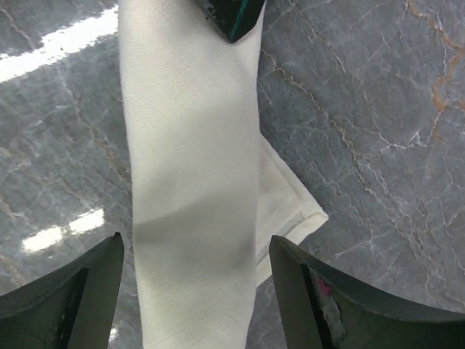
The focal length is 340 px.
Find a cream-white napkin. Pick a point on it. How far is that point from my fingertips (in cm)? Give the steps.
Where the fingertips would meet: pixel (195, 244), depth ≈ 14.9 cm
Cream-white napkin: pixel (192, 161), depth ≈ 14.1 cm
Forward = object depth − fingertip depth = 14.1 − 14.9 = -0.8 cm
Right of the fingertips ≈ -0.1 cm
Down from the fingertips ≈ -3.6 cm
Total distance = √(forward² + right² + down²) = √((-0.8)² + (-0.1)² + (-3.6)²) = 3.7 cm
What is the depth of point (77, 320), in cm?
9.4
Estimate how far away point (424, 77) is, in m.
0.17
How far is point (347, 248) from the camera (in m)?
0.19
